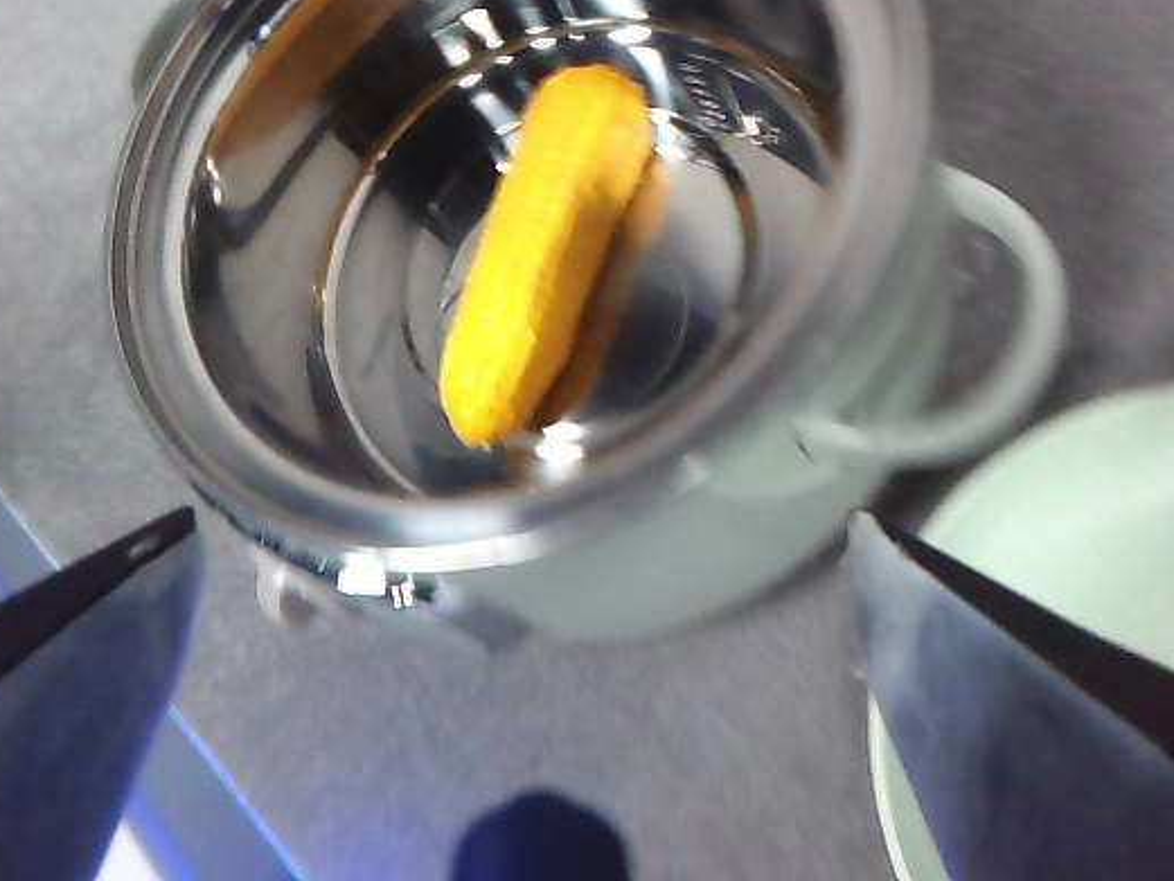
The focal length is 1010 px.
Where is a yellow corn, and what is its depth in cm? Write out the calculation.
Pixel: (541, 253)
Opposite edges: (473, 444), (614, 69)
Apparent size = √((614 - 473)² + (444 - 69)²) = 401 px
Real size ≈ 13.0 cm
Depth = focal length × real size / apparent size = 1010 × 13.0 / 401 = 32.7 cm
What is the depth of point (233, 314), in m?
0.330
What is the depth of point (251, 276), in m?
0.344
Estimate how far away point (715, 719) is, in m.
0.328
